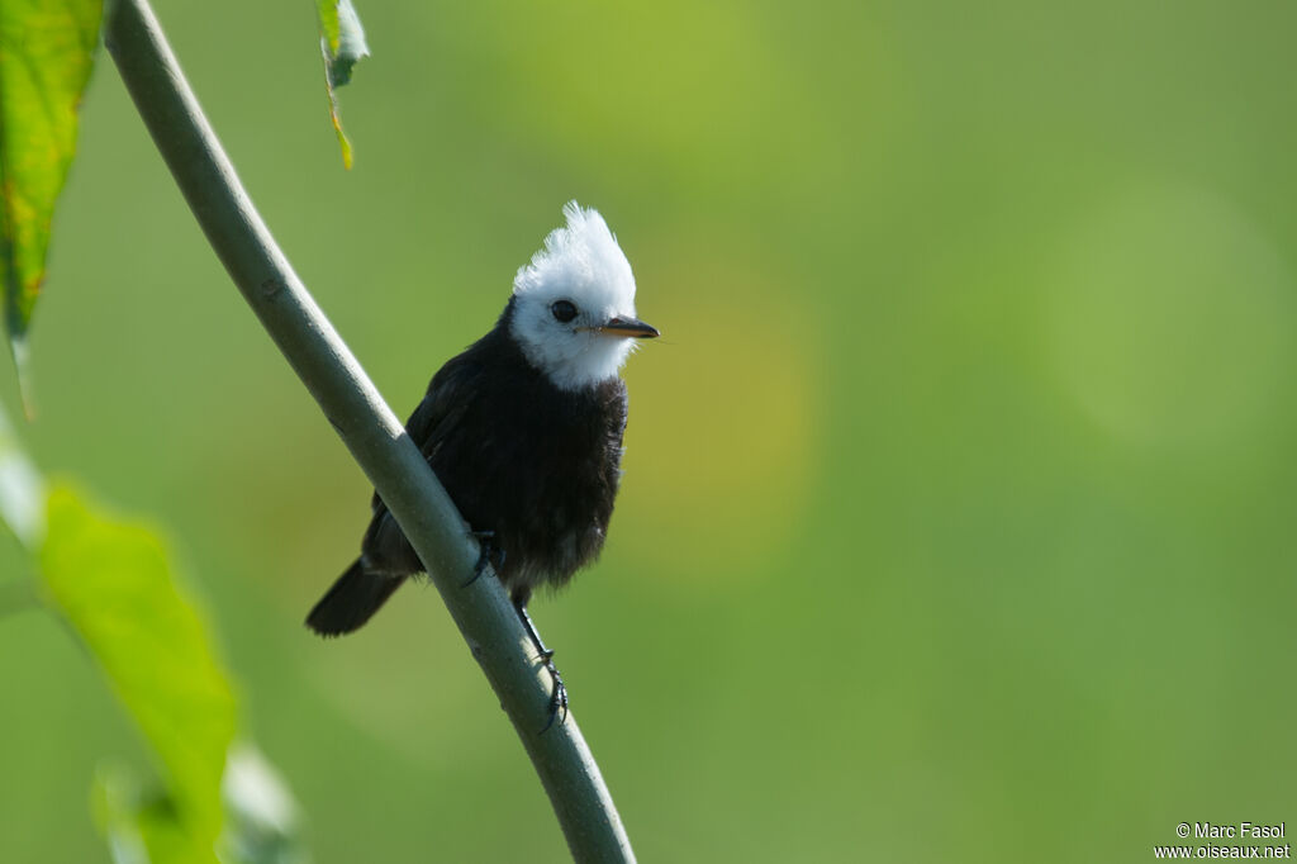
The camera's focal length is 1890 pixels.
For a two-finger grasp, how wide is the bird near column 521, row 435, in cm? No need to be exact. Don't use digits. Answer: five centimetres
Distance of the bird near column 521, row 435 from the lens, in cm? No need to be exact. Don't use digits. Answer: forty-one centimetres
